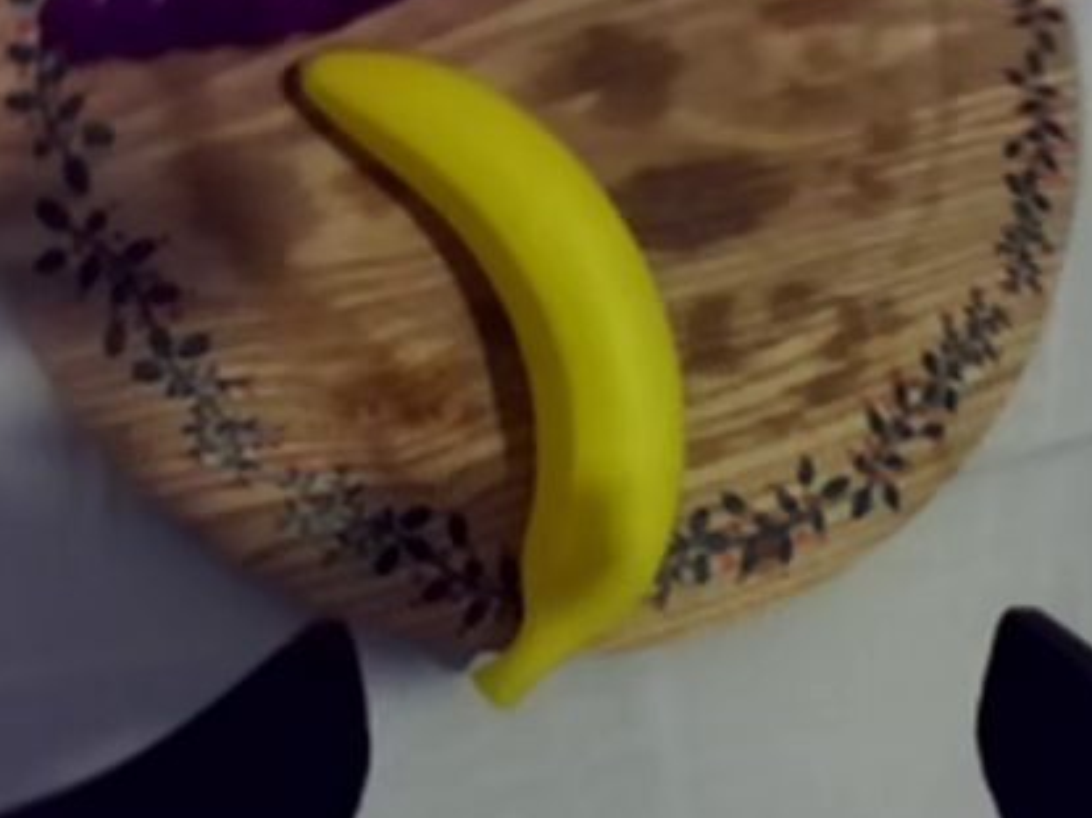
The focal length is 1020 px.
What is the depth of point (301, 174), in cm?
23.1
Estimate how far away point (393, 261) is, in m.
0.244
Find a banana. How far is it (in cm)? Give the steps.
Pixel: (569, 361)
Opposite edges: (442, 63), (610, 630)
Size in pixels = sqrt((610 - 442)^2 + (630 - 63)^2) = 591 px
True size: about 14.2 cm
Distance = focal length * true size / size in pixels = 1020 * 14.2 / 591 = 24.5 cm
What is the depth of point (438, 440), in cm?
25.0
